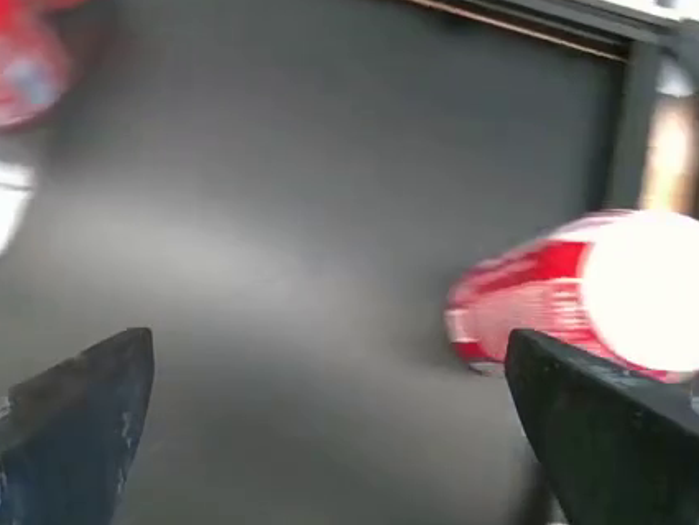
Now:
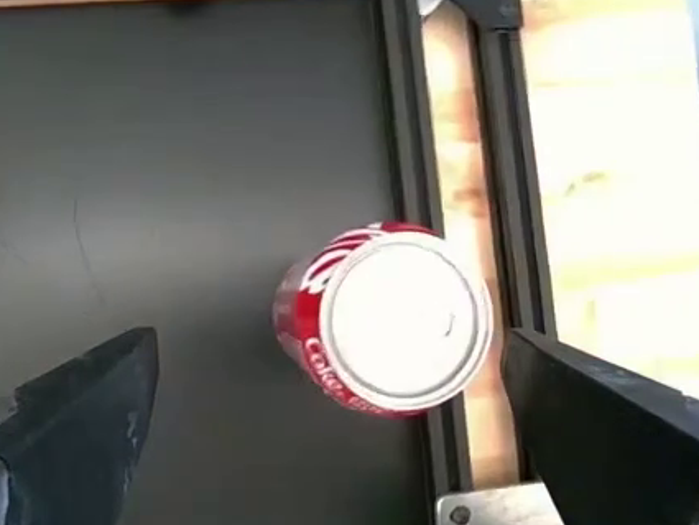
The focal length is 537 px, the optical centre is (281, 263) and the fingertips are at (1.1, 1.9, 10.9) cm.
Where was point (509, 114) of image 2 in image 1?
out of view
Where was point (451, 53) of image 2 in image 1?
[681, 138]
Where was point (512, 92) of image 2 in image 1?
out of view
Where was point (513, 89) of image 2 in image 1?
out of view
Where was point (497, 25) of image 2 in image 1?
out of view
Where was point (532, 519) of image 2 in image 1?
out of view
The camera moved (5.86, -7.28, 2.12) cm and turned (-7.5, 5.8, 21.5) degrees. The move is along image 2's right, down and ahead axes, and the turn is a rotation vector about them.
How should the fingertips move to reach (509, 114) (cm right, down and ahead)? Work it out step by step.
In image 1: out of view, so can't triangulate
Depth ≈ 28.6 cm
Right of the camera = (x - centre x) * depth / focal length = (509 - 281) * 28.6 / 537 = 12.1 cm
Down from the camera = (y - centre y) * depth / focal length = (114 - 263) * 28.6 / 537 = -7.9 cm
From the fingertips = (right, down, depth) - fingertips = (12.1, -7.9, 28.6) - (1.1, 1.9, 10.9) = (11.0, -9.8, 17.7) cm
Between the fingers? no
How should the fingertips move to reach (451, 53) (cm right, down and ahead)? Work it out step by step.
In image 1: (681, 138)
Lens distortion: small
Without the rotation = (681, 138) rotated by (7.5, -5.8, -21.5) degrees = (539, -57)
Parallax in y = -57 - 53 = -110 px
Pixels from centre = -57 - 263 = -320 px
Depth = (focal length * move down - pixels from centre * move ahead) / parallax = (537 * (-7.28) - (-320) * 2.12) / (-110) = (-3909.36 - (-678.4)) / (-110) = -3230.96 / (-110) = 29.4 cm
Right of the camera = (x - centre x) * depth / focal length = (451 - 281) * 29.4 / 537 = 9.3 cm
Down from the camera = (y - centre y) * depth / focal length = (53 - 263) * 29.4 / 537 = -11.5 cm
From the fingertips = (right, down, depth) - fingertips = (9.3, -11.5, 29.4) - (1.1, 1.9, 10.9) = (8.2, -13.4, 18.5) cm
Between the fingers? no
